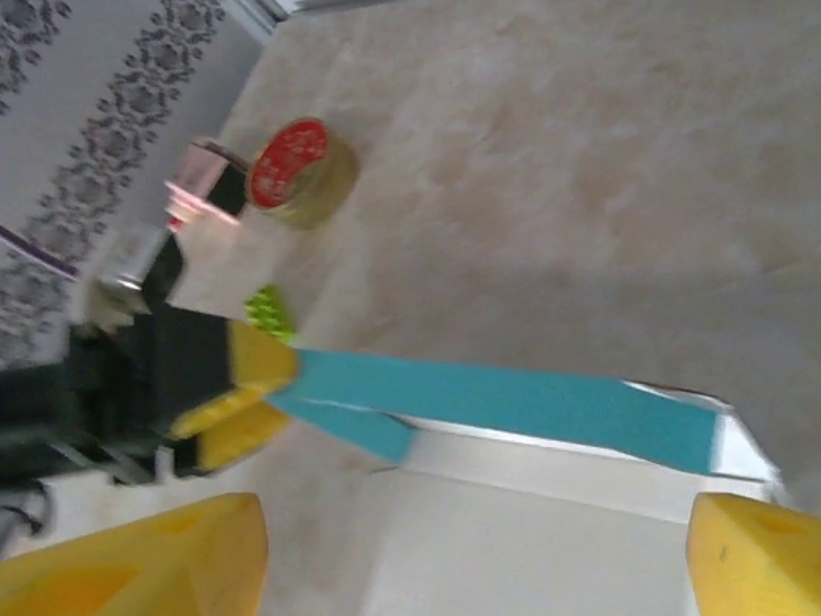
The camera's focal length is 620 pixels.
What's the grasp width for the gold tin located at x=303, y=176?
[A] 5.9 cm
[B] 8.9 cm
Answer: [B]
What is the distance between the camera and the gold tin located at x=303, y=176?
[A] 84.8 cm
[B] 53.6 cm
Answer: [B]
